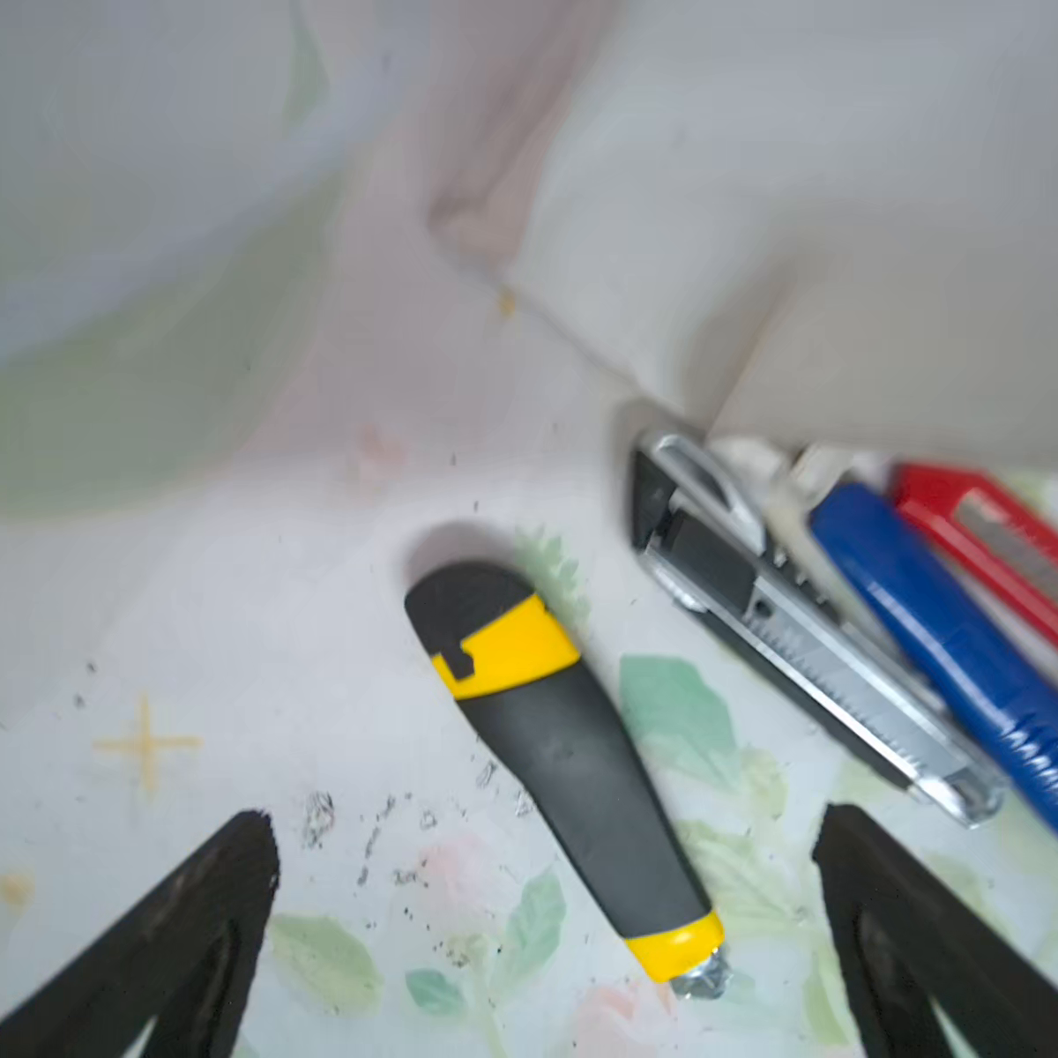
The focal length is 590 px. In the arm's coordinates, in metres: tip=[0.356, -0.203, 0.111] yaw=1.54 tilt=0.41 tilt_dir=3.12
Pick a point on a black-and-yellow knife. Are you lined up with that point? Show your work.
Black-and-yellow knife: pixel (532, 699)
Going straight down, the gripper lands at: (554, 682)
Error right in the picture: about -0.007 m
Error up in the picture: about -0.005 m
Picture right, in the arm's axes = (cos(yaw), sin(yaw)) = (cos(1.54), sin(1.54)) = (0.031, 1.000)
Picture up, in the arm's axes = (-sin(yaw), cos(yaw)) = (-1.000, 0.031)
Move = error right * picture right + error up * picture up = -0.007 * (0.031, 1.000) + (-0.005) * (-1.000, 0.031) = (0.005, -0.007) m
Target = tip + move = (0.356, -0.203) + (0.005, -0.007) = (0.361, -0.210) m
Distance to move = sqrt(0.005^2 + (-0.007)^2) = 0.009 m
Lined up (within 0.02 m)? 0.009 < 0.02, so yes
